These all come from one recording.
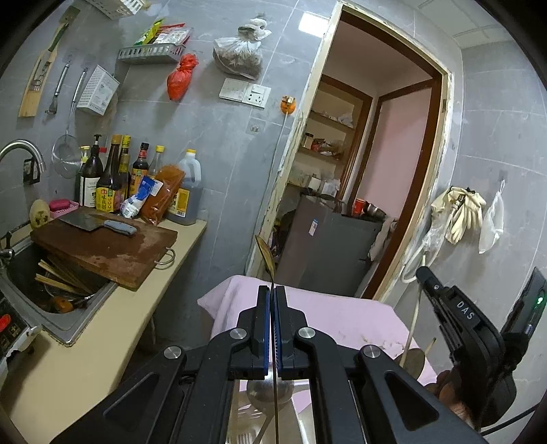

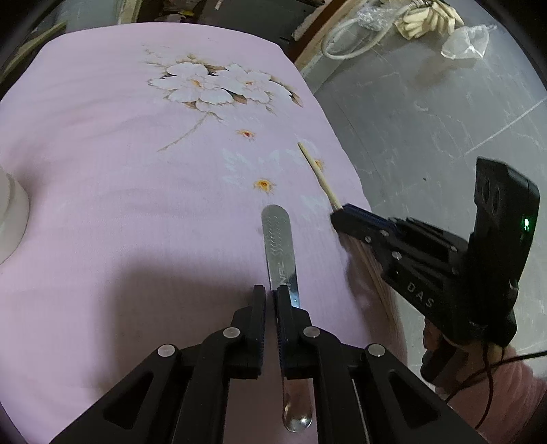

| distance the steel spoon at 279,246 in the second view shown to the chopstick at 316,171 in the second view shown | 88 mm |
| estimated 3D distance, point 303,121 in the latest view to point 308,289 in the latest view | 187 mm |
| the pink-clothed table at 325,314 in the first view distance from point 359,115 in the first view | 2083 mm |
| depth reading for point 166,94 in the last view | 144 mm |
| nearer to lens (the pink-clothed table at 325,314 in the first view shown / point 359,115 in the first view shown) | the pink-clothed table at 325,314 in the first view shown |
